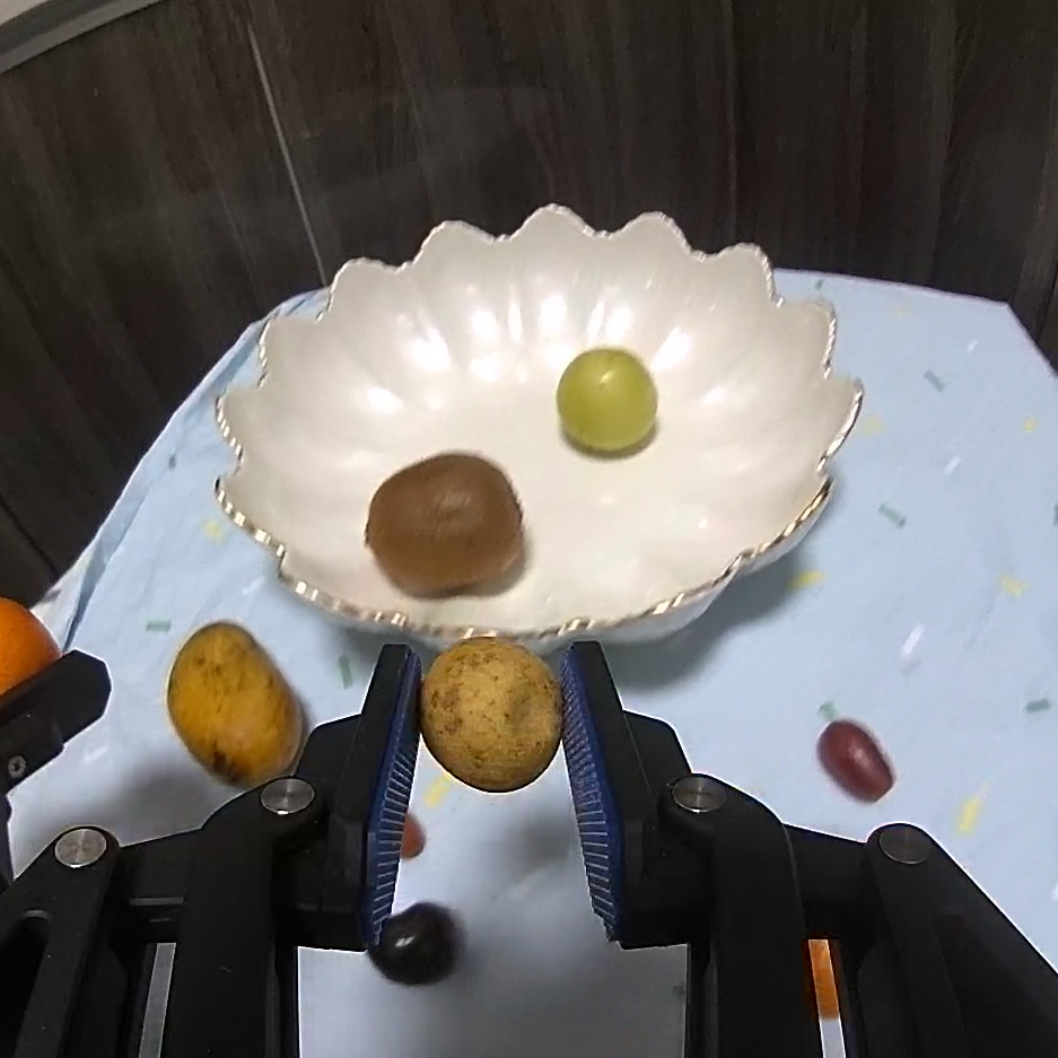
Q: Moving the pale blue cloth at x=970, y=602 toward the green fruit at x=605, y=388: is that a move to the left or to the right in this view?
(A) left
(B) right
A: (A) left
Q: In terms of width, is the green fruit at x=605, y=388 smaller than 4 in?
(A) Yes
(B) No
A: (A) Yes
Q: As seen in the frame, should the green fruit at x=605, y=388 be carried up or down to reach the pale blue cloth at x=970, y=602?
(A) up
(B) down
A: (B) down
